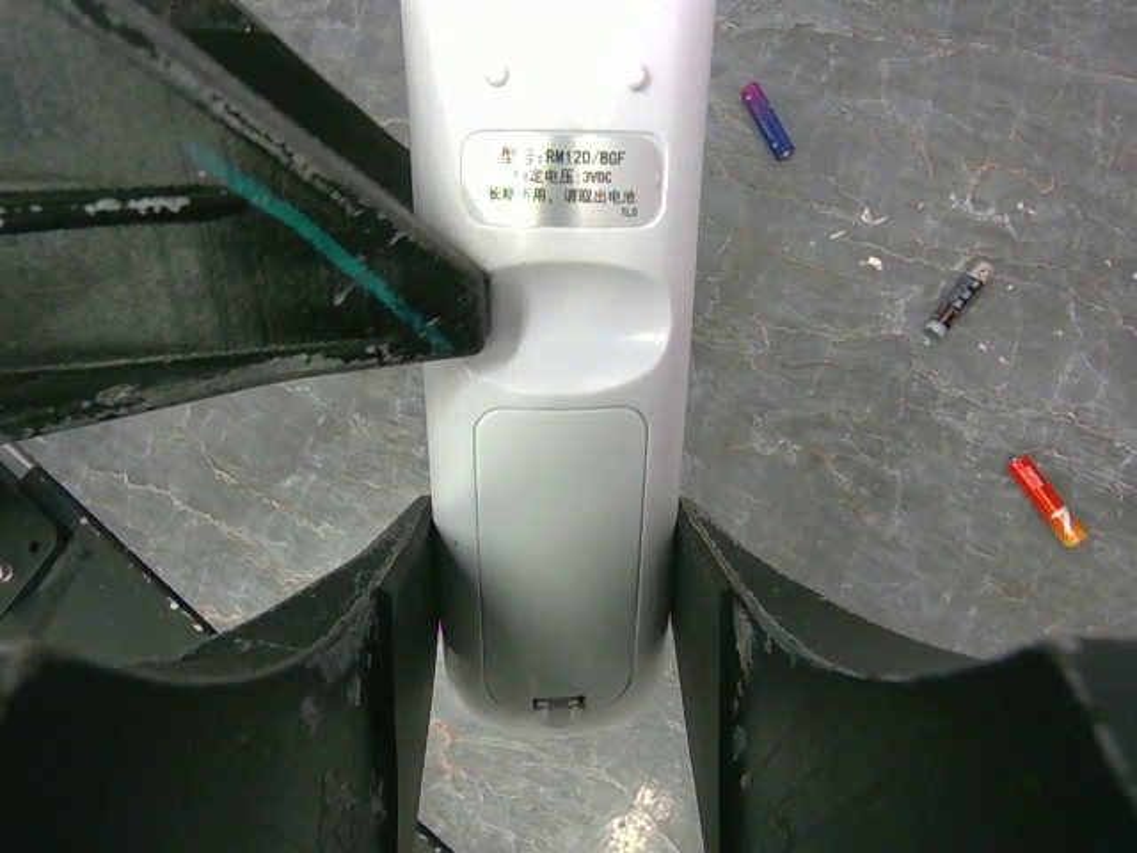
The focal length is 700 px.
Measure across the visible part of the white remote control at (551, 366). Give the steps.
Physical span ≈ 4.1 cm
Edges: (427, 366), (688, 366)
Span in the image = 688 - 427 = 261 px
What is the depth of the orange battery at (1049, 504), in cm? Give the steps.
Physical span ≈ 4.4 cm
Edges: (1014, 458), (1079, 543)
Span in the image = √((1079 - 1014)² + (543 - 458)²) = 107 px
Depth = focal length × physical span / span in the image = 700 × 4.4 / 107 = 28.8 cm
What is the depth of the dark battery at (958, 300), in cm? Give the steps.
Physical span ≈ 4.3 cm
Edges: (931, 337), (986, 263)
Span in the image = √((986 - 931)² + (337 - 263)²) = 92 px
Depth = focal length × physical span / span in the image = 700 × 4.3 / 92 = 32.7 cm
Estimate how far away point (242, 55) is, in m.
0.133
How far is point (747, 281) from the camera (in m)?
0.351
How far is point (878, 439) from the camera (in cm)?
32.8
